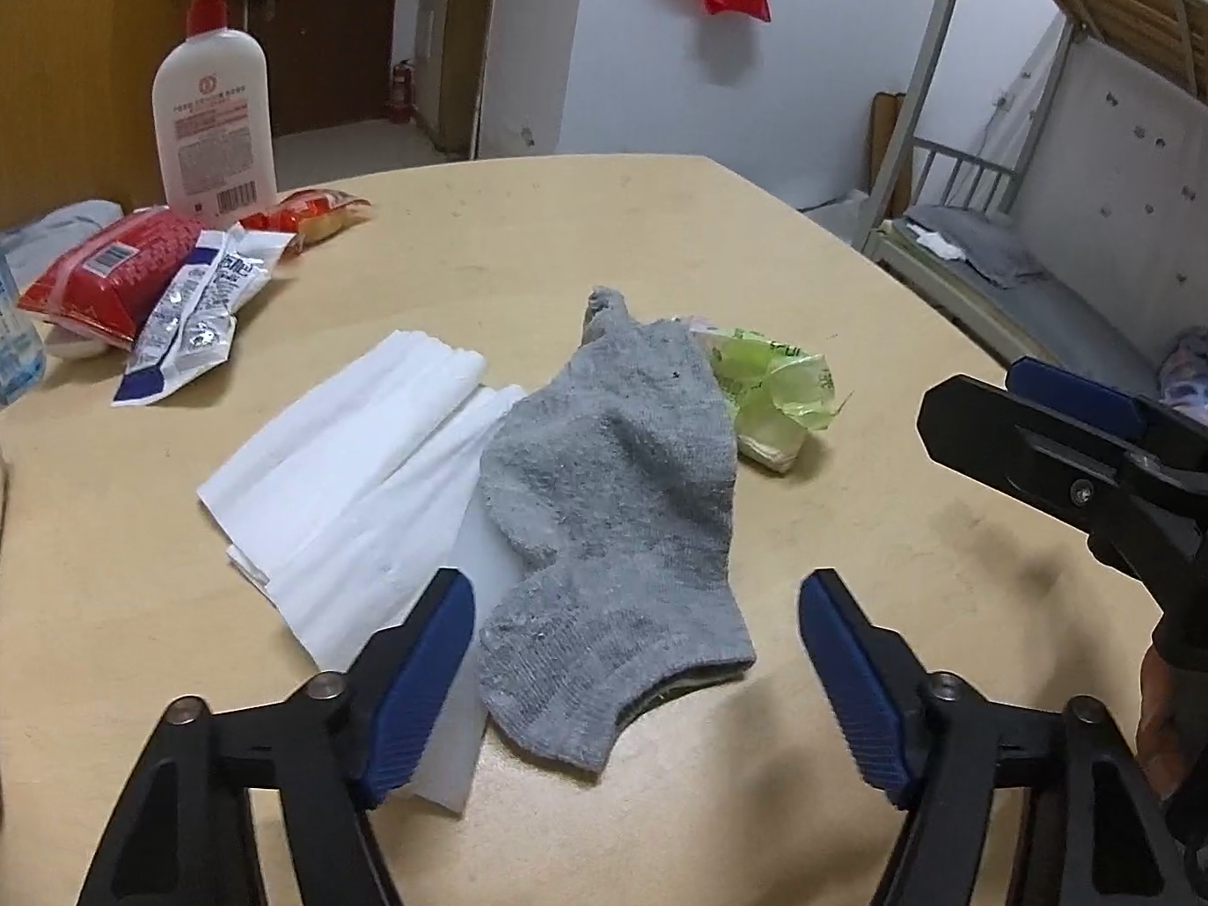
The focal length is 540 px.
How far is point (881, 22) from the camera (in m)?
1.496
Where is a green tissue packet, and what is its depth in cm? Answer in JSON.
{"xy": [772, 393], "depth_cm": 19.6}
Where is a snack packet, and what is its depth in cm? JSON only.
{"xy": [315, 217], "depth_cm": 26.5}
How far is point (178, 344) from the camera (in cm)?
17.8
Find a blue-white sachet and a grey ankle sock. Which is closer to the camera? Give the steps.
Blue-white sachet: pixel (192, 323), depth ≈ 18.3 cm
Grey ankle sock: pixel (614, 516), depth ≈ 15.6 cm
Depths: 15.6 < 18.3
Closer: grey ankle sock
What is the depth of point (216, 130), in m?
0.217
